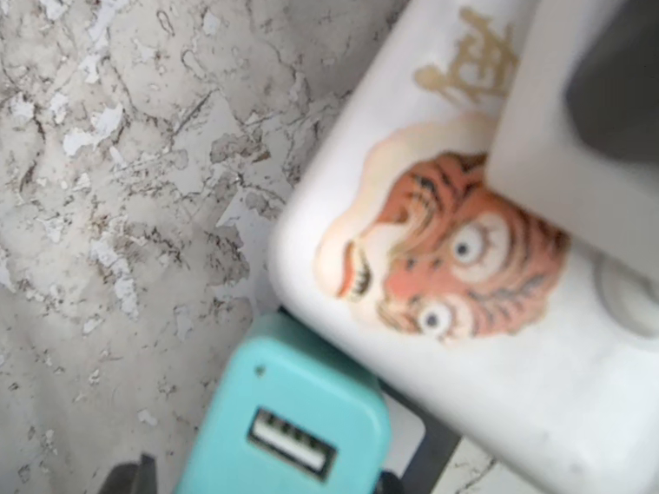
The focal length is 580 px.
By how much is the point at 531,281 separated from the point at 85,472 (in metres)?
0.165

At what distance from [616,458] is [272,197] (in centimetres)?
12.1

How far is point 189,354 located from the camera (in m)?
0.185

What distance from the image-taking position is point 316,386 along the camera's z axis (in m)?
0.083

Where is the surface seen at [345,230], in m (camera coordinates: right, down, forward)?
(0.002, -0.002, 0.077)

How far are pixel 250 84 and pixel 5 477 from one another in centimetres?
14.4

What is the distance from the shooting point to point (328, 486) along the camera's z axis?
8.4 cm

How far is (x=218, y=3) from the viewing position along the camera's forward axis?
175 millimetres

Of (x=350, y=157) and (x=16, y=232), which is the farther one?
(x=16, y=232)

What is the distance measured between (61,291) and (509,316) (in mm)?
153

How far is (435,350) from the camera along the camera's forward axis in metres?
0.077

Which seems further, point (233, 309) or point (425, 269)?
point (233, 309)

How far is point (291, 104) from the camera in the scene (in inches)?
7.00

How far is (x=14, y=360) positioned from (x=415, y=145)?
0.540ft

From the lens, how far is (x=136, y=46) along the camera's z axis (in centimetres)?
17.6

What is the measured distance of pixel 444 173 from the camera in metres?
0.079

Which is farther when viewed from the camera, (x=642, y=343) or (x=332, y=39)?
(x=332, y=39)

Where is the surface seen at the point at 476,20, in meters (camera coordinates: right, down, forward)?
(0.020, -0.030, 0.082)

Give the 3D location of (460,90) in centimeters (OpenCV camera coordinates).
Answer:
(1.7, -2.0, 8.0)

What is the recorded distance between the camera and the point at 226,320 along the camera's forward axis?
18.4 centimetres

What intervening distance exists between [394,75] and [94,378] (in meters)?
0.149
